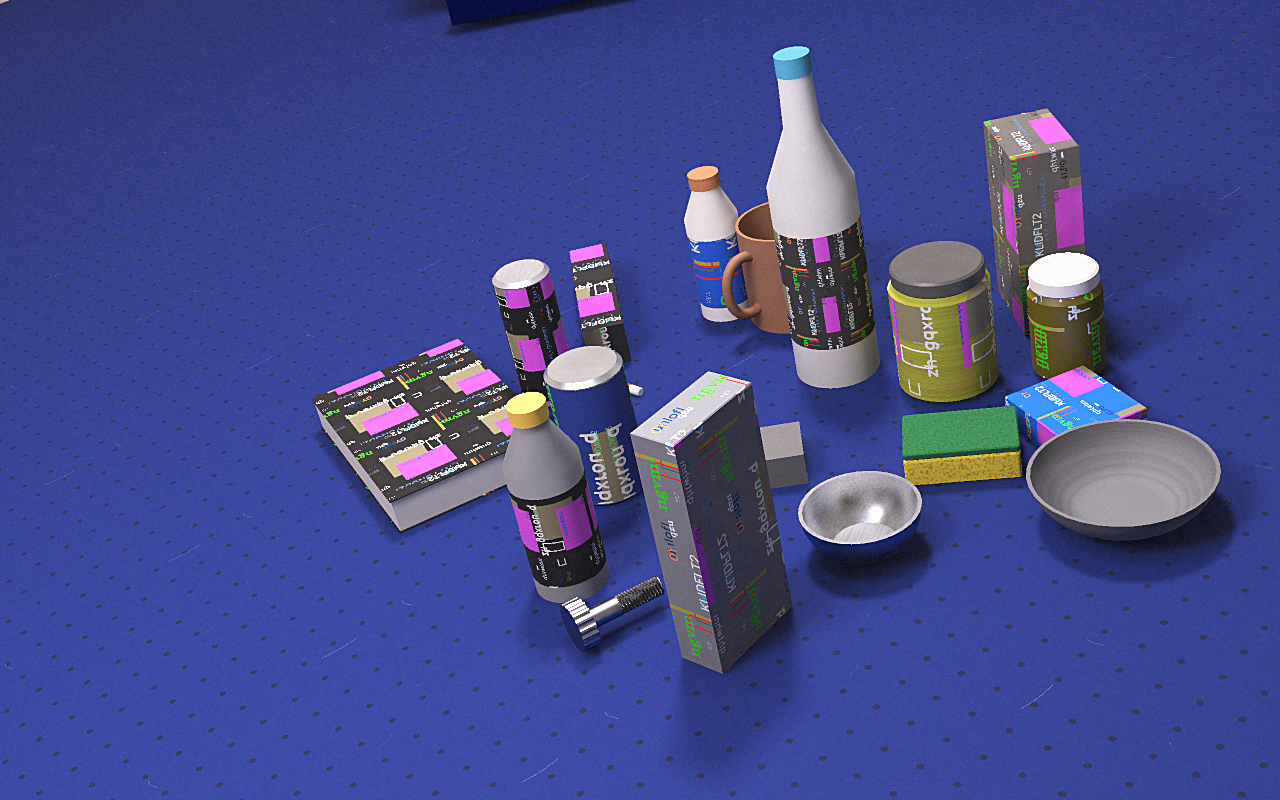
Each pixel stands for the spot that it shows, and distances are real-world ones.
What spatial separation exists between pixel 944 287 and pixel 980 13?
98.7cm

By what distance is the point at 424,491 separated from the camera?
1.381 metres

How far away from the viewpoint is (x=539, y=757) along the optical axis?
1114 mm

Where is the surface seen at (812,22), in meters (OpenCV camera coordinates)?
(0.244, -0.534, 2.293)

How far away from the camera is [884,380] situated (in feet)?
4.736

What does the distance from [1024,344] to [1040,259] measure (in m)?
0.105

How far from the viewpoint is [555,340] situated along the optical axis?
1.483m

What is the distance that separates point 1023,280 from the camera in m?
1.431

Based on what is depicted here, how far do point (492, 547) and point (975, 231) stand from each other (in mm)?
633

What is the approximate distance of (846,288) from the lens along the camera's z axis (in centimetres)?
140.0

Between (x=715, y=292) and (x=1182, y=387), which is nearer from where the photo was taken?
(x=1182, y=387)

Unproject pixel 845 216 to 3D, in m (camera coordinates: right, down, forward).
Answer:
(0.174, -0.155, 1.371)

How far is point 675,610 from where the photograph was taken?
45.19 inches

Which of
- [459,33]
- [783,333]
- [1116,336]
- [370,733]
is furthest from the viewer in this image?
[459,33]

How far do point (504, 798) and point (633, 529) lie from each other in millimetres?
299

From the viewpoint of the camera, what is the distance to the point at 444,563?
4.375 feet

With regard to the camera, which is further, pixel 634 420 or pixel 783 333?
pixel 783 333
